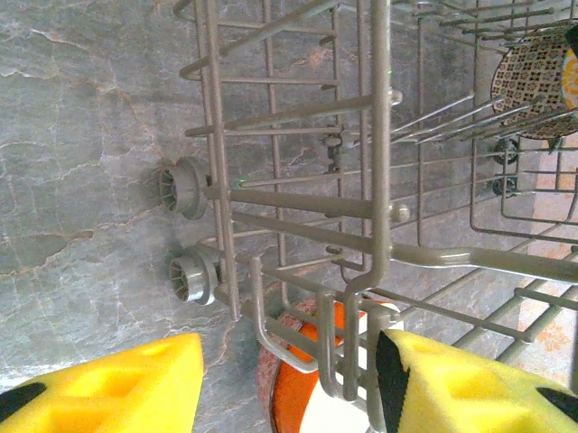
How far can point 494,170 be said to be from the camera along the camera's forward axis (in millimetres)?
508

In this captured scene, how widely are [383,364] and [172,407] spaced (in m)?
0.049

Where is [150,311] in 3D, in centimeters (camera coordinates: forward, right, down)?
(21.6, -8.2, 5.8)

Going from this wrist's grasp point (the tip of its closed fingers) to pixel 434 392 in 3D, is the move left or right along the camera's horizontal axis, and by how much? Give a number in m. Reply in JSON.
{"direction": "right", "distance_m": 0.025}

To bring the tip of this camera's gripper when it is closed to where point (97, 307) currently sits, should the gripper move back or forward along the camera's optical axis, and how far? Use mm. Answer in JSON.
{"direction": "forward", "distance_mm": 103}

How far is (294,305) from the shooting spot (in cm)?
28.6

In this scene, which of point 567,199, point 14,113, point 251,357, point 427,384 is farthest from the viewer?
point 567,199

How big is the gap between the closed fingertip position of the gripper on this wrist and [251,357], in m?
0.189

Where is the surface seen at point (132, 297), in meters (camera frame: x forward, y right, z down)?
(0.208, -0.090, 0.047)

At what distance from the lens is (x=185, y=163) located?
7.53 inches

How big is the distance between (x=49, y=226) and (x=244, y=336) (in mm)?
147

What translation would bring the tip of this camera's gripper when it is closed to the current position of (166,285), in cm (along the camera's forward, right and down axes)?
(12.7, -7.5, 0.8)

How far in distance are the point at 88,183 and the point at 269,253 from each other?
131mm

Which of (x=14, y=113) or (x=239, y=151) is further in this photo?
(x=239, y=151)

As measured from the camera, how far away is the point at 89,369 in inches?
2.81

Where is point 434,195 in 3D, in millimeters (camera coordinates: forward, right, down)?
(412, 175, -26)

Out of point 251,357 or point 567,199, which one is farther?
point 567,199

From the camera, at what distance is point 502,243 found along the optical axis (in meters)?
0.554

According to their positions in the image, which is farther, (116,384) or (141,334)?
(141,334)

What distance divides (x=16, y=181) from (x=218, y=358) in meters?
0.163

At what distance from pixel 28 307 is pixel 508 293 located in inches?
25.89

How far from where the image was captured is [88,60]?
18.3 centimetres

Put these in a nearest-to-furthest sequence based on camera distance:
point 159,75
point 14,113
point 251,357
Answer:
point 14,113
point 159,75
point 251,357

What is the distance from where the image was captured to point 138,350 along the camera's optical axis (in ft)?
0.263

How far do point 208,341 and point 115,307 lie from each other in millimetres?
69

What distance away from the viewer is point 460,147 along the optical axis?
0.439 metres

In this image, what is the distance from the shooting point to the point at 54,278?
183 millimetres
